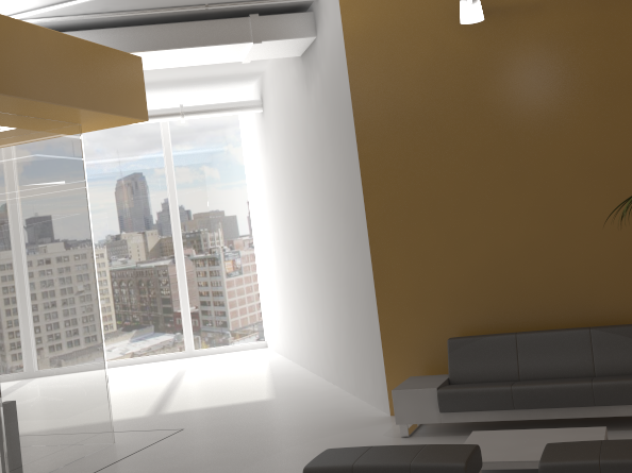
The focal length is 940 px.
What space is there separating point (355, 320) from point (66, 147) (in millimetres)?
3634

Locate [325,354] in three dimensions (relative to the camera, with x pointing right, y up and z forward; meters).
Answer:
(0.11, -1.52, 12.30)

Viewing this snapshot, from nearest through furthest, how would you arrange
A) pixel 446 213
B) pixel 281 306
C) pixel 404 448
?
pixel 404 448 → pixel 446 213 → pixel 281 306

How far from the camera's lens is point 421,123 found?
30.5ft

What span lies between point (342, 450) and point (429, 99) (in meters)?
4.19

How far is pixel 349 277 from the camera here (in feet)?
34.4

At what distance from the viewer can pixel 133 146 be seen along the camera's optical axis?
17.0 metres

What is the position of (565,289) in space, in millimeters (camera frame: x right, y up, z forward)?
(2289, -485, 8941)

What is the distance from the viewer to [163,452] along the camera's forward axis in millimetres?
8839

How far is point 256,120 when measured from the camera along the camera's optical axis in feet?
51.1

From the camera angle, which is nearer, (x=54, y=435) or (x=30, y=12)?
(x=54, y=435)

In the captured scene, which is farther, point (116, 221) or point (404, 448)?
point (116, 221)

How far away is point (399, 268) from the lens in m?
9.42

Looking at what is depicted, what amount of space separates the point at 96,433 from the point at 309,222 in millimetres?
4277

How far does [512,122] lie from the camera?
904cm

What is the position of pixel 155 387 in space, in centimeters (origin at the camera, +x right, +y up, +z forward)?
(-230, -217, 1349)

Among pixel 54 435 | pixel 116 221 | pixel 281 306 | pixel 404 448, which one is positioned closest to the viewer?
pixel 404 448

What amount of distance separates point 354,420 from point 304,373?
12.7ft

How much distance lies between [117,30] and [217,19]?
1123 millimetres

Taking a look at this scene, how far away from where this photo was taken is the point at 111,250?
55.4 ft

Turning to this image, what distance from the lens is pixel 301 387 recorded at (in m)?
12.0

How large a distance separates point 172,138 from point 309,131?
6094 millimetres

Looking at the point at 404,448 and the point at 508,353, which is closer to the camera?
the point at 404,448
